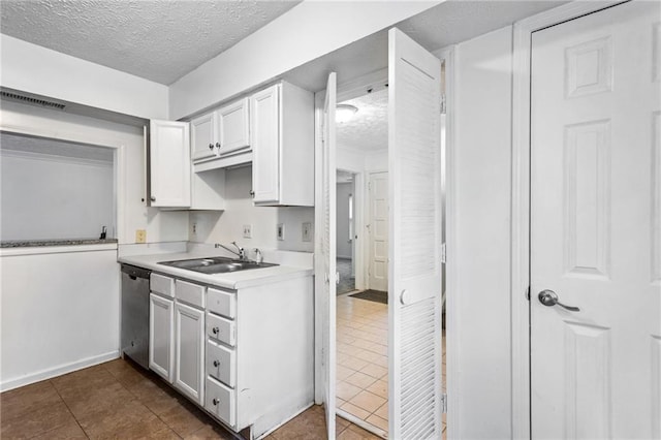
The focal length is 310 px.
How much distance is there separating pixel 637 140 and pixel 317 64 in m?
1.48

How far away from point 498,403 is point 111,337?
3.07m

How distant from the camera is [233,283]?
165 cm

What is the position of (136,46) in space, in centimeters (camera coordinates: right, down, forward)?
(-137, -122, 218)

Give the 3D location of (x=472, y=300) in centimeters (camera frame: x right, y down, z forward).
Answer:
(70, 39, 152)

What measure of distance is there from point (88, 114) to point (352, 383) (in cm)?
307

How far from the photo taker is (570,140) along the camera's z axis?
1276 mm

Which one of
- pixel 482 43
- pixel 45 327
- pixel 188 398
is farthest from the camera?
pixel 45 327

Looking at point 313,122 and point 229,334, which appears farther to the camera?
point 313,122

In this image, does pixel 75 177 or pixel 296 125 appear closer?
pixel 296 125

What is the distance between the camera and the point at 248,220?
8.71ft

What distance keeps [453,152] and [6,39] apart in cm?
294

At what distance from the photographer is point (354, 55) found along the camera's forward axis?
1646mm

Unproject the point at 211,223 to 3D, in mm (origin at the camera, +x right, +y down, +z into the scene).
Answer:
(-1171, 35, 3037)

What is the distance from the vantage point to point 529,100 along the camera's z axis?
4.48 feet

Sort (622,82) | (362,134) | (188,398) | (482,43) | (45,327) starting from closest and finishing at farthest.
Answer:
1. (622,82)
2. (482,43)
3. (188,398)
4. (45,327)
5. (362,134)

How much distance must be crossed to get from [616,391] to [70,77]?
12.0 ft

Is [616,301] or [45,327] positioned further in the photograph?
[45,327]

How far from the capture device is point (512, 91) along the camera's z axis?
4.59 feet

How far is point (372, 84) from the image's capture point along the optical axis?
187cm

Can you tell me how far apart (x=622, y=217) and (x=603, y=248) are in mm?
132

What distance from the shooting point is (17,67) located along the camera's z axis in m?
2.09

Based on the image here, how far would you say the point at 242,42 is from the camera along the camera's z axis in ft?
7.01
